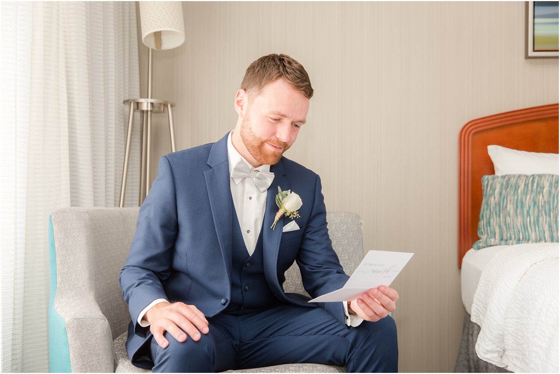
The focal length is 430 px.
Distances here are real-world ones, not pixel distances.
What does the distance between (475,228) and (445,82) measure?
0.96m

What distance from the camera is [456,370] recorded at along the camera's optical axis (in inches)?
102

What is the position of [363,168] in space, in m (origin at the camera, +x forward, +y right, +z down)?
(2.82, 0.55, -0.12)

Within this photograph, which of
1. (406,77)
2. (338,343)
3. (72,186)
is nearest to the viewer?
(338,343)

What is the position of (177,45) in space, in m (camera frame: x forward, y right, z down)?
(2.49, -0.59, -0.81)

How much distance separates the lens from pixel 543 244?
2.15m

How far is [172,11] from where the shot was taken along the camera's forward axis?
2293 mm

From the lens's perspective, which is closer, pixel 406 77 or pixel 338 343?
pixel 338 343

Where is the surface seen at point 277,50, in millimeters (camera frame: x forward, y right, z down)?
(2816, -16, -883)

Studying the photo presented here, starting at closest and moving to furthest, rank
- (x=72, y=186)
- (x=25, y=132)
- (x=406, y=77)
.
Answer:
(x=25, y=132) → (x=72, y=186) → (x=406, y=77)

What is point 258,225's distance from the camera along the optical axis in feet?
5.09

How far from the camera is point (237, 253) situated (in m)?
1.47

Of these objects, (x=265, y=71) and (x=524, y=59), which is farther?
(x=524, y=59)

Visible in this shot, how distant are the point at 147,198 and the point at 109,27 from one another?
147 cm

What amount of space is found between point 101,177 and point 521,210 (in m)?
2.35

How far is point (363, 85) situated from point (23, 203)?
2.03m

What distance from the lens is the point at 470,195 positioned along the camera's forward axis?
2.77 metres

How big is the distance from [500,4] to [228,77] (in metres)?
1.81

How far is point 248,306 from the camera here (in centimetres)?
151

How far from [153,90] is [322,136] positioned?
45.4 inches

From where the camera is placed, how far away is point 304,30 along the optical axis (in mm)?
2812

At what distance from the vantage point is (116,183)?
2.56 meters

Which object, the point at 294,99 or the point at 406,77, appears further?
the point at 406,77
